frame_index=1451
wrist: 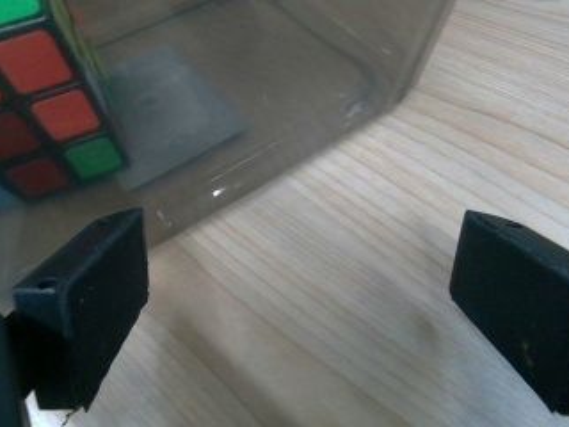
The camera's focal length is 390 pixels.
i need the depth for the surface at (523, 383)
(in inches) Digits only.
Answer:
4.0
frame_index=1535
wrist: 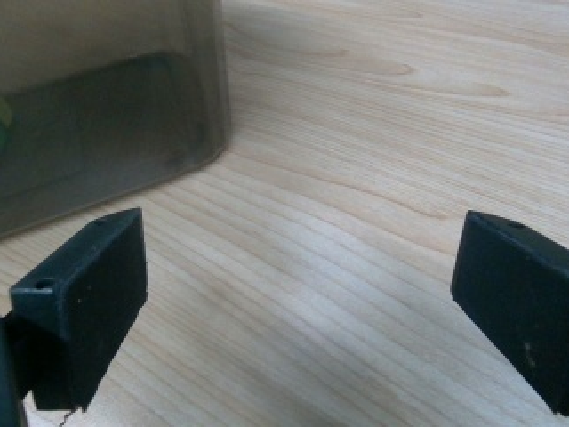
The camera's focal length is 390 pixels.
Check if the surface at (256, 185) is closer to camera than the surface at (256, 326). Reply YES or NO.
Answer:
NO
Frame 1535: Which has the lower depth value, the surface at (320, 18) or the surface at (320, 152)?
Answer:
surface at (320, 152)
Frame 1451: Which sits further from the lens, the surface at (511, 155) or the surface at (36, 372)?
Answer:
surface at (511, 155)
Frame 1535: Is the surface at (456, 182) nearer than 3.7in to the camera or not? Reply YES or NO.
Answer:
NO
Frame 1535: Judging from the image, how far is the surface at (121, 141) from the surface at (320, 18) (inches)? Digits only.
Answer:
7.1
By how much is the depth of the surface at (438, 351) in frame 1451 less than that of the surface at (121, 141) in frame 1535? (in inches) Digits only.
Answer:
1.9
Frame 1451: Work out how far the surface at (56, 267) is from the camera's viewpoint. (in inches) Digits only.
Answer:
2.5
